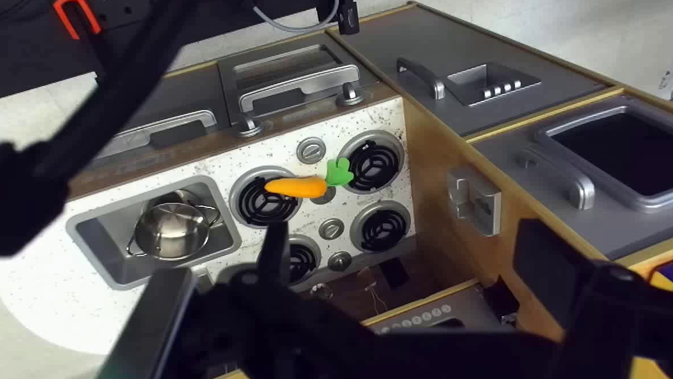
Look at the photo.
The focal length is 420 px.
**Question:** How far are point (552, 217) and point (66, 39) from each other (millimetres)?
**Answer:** 545 mm.

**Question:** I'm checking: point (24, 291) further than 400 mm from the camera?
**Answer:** Yes.

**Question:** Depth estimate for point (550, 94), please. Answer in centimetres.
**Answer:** 66.1 cm.

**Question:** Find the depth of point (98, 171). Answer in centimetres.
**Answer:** 74.5 cm.

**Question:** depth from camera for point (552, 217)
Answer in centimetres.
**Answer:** 46.0 cm.

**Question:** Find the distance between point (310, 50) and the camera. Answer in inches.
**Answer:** 42.1 in.

